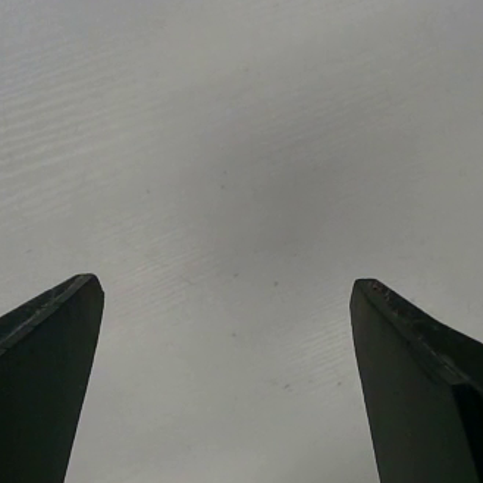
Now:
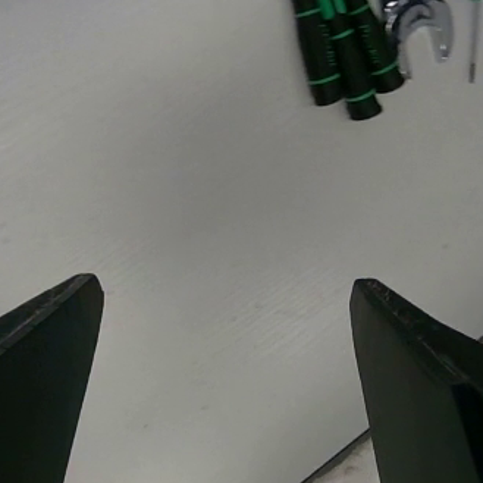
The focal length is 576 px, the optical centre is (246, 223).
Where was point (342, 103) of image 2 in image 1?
out of view
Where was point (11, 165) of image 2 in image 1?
[246, 121]
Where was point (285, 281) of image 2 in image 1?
[441, 283]
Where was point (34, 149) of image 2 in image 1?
[268, 111]
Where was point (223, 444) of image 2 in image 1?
[345, 422]
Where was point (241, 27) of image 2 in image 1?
[467, 41]
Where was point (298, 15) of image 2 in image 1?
out of view
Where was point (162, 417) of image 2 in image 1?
[301, 382]
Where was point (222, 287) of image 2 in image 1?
[386, 274]
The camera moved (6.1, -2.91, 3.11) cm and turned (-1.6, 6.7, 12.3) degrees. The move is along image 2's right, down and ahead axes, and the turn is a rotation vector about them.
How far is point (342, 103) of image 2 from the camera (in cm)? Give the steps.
Match in image 1: out of view, so can't triangulate
Estimated depth ~ 32.2 cm
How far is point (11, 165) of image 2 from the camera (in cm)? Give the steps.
Match in image 1: (246, 121)
Lens distortion: small
With the camera's turn undone = (246, 121) rotated by (1.6, -6.7, -12.3) degrees = (155, 113)
Shift in x = 155 - 11 = 144 px
Pixels from centre = 155 - 246 = -91 px
Depth = (focal length * move right - pixels from centre * move ahead) / shift = (576 * 6.1 - (-91) * 3.11) / 144 = (3513.6 - (-283.01)) / 144 = 3796.61 / 144 = 26.4 cm
